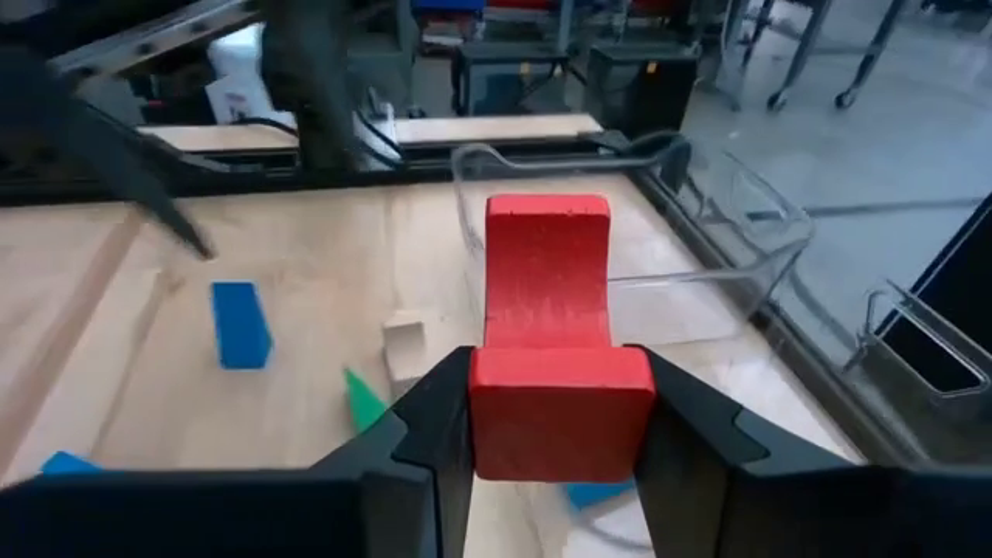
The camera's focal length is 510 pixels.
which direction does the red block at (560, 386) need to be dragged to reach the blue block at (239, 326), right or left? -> Left
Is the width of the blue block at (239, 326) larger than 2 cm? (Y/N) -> Y
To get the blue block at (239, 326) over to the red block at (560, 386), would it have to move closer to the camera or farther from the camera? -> Closer
